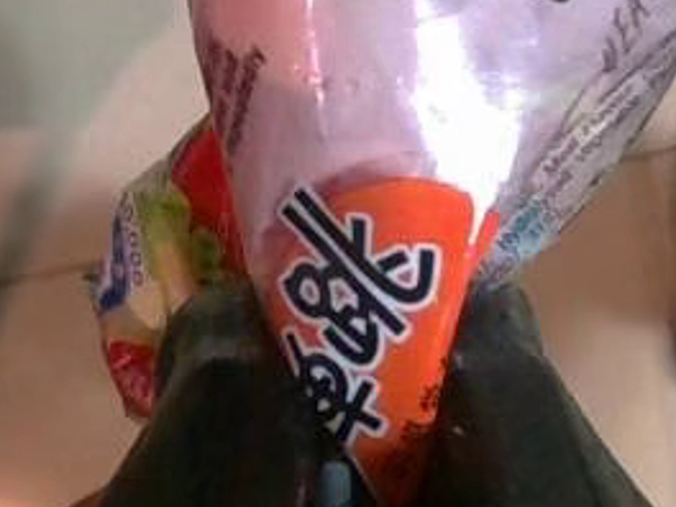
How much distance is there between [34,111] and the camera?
0.61m

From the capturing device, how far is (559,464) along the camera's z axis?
0.06 metres

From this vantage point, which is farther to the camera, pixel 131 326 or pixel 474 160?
pixel 131 326

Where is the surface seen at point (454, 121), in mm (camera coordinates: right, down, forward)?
(7, -8, 63)

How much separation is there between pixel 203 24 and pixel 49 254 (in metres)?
0.59

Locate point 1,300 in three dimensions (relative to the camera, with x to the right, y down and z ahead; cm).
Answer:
(-20.9, 3.0, 63.4)

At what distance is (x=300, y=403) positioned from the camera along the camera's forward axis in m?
0.07

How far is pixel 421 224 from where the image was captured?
6.4 centimetres

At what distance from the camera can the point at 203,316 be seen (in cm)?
7.2

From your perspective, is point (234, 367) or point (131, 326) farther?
point (131, 326)

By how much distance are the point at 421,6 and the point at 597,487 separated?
3.0cm

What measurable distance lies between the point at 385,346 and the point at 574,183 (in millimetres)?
17

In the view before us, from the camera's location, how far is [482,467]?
0.204ft

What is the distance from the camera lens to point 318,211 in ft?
0.21

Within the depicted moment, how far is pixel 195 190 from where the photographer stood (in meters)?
0.10

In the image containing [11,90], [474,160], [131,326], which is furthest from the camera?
[11,90]

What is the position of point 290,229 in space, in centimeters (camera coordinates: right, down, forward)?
(-0.3, -0.2, 6.5)

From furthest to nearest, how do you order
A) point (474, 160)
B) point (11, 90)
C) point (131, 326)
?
point (11, 90) → point (131, 326) → point (474, 160)

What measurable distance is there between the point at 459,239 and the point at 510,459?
0.01m

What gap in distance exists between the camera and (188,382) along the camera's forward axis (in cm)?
6.5

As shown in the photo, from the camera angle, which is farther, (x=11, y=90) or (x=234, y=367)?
(x=11, y=90)
